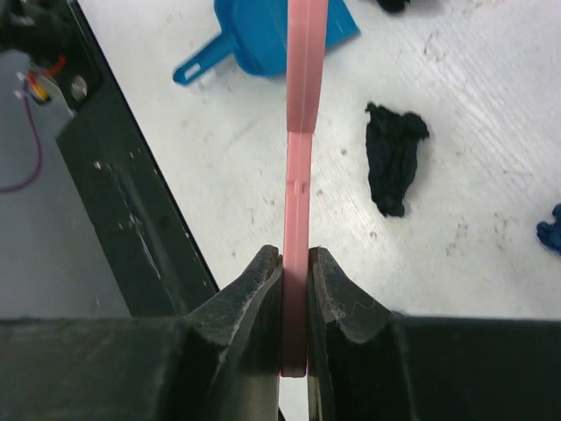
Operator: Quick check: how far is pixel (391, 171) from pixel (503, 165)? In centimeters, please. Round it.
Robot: I'd say 8 centimeters.
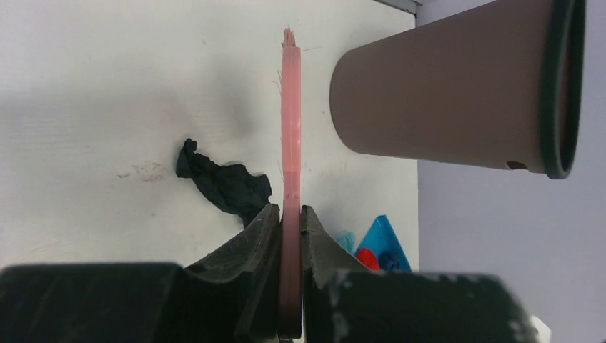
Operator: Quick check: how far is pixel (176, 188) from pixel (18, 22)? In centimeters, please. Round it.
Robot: I'd say 16 centimeters.
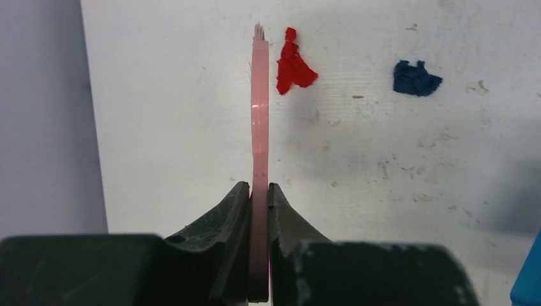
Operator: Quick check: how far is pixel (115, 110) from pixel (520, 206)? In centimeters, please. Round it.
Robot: I'd say 54 centimeters.
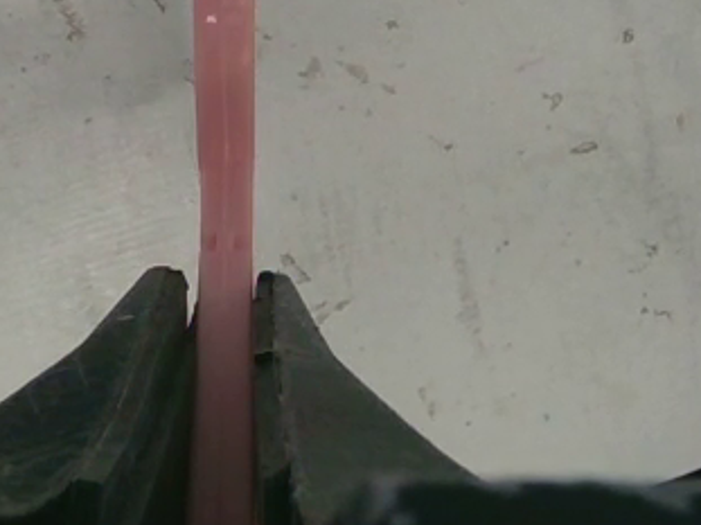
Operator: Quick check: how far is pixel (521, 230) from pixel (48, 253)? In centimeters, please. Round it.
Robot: I'd say 18 centimeters.
